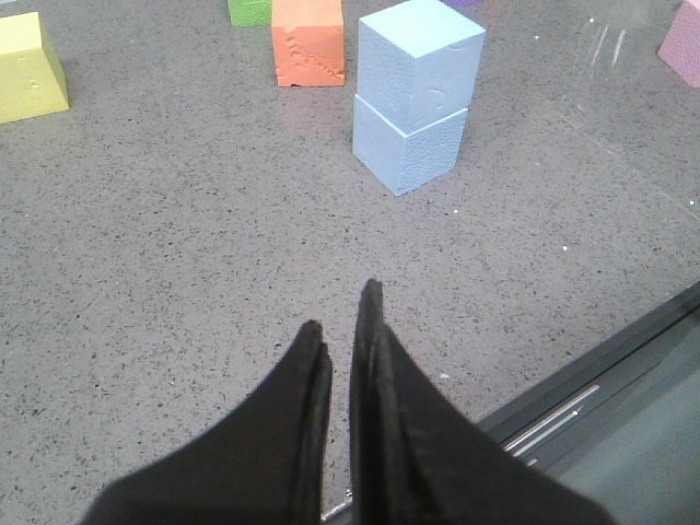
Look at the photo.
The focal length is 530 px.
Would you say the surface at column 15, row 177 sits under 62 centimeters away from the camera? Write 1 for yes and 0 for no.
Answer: 1
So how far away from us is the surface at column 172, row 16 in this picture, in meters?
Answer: That's 0.583 meters.
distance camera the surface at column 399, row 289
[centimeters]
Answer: Around 35.8 centimeters.
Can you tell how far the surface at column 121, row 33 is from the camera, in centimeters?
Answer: 56.0 centimeters, roughly.
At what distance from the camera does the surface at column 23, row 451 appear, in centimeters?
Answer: The depth is 28.7 centimeters.
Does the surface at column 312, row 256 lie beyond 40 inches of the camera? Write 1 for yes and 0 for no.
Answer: 0
